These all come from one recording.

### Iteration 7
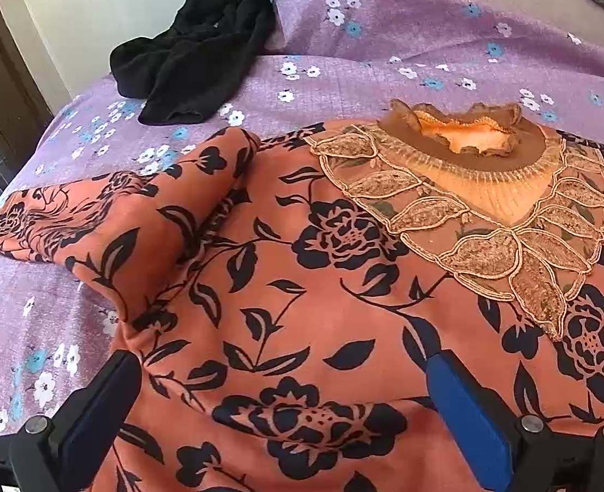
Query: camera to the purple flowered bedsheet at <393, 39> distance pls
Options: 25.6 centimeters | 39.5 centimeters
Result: 39.5 centimeters
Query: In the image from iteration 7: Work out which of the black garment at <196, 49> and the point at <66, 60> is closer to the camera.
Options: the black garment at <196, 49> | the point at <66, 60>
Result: the black garment at <196, 49>
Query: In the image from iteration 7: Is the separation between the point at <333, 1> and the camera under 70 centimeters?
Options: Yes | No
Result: Yes

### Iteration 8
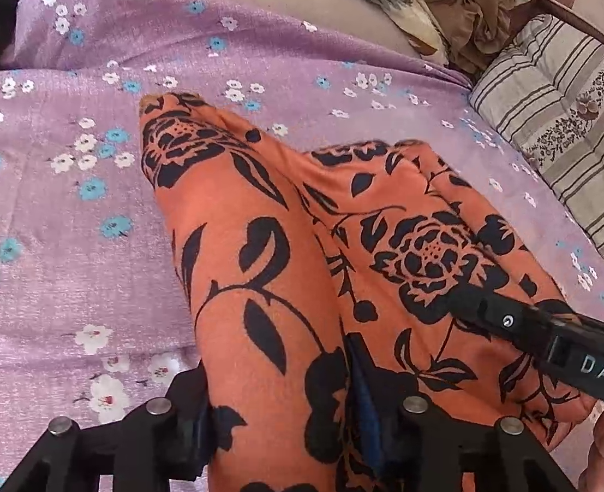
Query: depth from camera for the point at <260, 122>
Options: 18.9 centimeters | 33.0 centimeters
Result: 33.0 centimeters
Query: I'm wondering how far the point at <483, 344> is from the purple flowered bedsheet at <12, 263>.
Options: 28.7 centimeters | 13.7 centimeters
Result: 28.7 centimeters

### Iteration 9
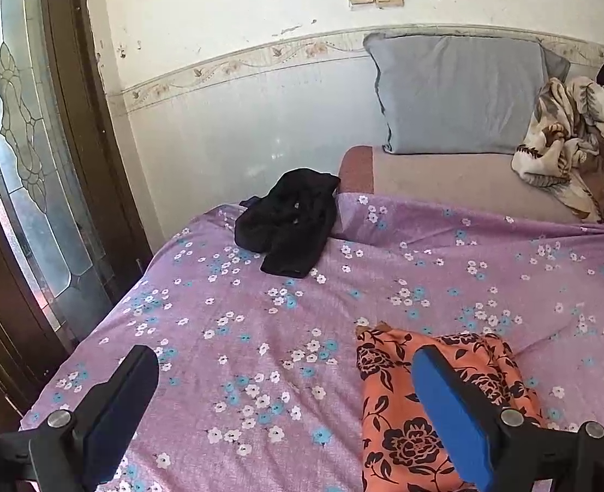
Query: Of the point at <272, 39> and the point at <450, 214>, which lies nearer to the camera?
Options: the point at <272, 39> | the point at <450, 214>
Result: the point at <450, 214>
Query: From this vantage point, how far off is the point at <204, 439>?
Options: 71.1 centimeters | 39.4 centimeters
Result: 39.4 centimeters
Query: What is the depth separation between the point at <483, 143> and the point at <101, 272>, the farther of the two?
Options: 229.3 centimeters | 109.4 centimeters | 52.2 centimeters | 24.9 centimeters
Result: 24.9 centimeters
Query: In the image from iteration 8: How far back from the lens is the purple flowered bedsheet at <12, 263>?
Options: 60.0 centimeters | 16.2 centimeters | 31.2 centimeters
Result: 16.2 centimeters
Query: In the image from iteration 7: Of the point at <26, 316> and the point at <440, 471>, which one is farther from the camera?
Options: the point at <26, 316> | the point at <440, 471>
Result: the point at <26, 316>
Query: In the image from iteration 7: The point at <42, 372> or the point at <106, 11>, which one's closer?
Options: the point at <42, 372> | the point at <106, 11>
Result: the point at <42, 372>
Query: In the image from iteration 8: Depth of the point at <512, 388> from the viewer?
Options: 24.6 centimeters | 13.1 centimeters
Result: 13.1 centimeters
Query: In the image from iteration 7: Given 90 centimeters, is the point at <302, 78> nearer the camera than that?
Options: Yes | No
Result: Yes
